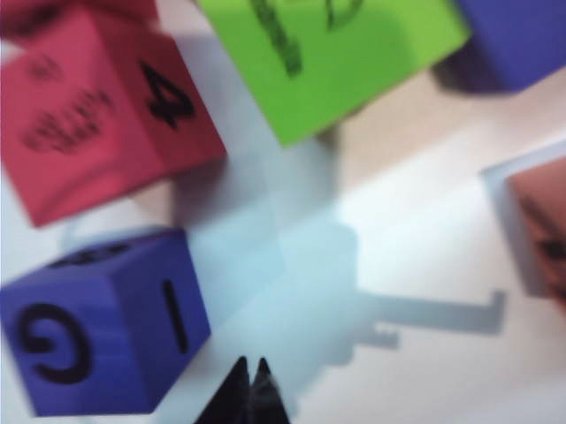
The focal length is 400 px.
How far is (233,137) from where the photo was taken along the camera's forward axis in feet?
0.513

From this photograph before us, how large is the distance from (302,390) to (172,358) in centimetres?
6.3

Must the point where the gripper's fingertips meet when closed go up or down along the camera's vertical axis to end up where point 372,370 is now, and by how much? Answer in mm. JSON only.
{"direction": "down", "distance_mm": 28}

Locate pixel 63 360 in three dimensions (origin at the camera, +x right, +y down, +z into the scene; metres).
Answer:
(-0.075, 0.049, 0.133)

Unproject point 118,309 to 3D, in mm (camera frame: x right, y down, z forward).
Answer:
(-53, 30, 124)

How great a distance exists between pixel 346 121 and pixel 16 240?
6.44 inches

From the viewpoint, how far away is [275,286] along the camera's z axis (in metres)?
0.168

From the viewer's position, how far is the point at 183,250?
0.549 feet

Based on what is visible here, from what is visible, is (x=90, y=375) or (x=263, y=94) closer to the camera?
(x=263, y=94)

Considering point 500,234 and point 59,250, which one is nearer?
point 500,234

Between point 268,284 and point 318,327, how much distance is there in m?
0.028

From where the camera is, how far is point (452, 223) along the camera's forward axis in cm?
14.6

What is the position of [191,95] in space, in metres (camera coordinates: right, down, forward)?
(-0.036, -0.043, 0.148)

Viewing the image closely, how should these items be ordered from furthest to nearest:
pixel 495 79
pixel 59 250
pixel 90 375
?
pixel 59 250, pixel 90 375, pixel 495 79

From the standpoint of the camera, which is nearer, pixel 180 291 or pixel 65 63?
pixel 65 63

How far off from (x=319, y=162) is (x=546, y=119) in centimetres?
7.6

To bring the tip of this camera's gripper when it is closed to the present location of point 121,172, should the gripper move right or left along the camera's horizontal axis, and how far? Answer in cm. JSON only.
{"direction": "left", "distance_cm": 3.9}

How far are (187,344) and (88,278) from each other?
0.052 metres

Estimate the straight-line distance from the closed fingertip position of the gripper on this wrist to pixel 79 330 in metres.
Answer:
0.067

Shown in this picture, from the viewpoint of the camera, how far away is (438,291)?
0.503ft

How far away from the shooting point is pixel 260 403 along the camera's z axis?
0.080m

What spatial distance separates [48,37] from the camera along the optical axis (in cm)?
10.9

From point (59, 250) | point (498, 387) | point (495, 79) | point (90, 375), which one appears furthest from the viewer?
point (59, 250)

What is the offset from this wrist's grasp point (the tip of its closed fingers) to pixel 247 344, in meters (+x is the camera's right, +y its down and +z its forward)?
(-0.010, 0.020, 0.083)

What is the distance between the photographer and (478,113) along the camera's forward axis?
136 mm

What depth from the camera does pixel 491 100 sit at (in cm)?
13.5

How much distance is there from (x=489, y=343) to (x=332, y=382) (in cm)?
6.5
